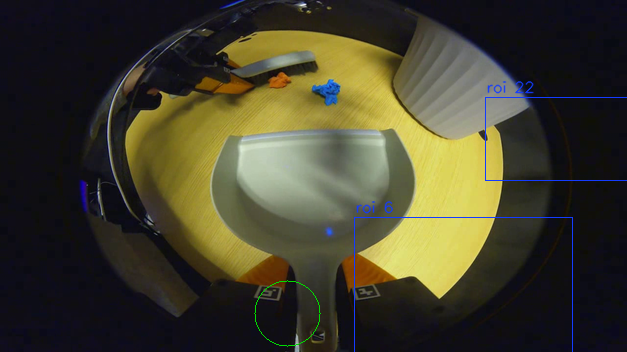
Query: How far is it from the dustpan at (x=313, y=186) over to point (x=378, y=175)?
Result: Around 0.079 m, point to point.
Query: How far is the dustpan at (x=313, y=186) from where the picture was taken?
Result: Maybe 0.170 m.
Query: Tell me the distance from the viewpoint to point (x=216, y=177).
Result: Point (x=216, y=177) sits about 0.139 m away.
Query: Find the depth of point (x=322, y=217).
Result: Maybe 0.162 m.
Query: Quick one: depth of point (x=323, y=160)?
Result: I'd estimate 0.173 m.
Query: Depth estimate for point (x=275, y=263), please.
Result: I'd say 0.106 m.
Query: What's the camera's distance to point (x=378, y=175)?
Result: About 0.167 m from the camera.
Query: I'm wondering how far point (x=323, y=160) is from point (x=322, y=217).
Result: About 0.076 m.
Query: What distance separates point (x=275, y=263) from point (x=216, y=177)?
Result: roughly 0.119 m
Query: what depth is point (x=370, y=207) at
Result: Looks like 0.160 m.
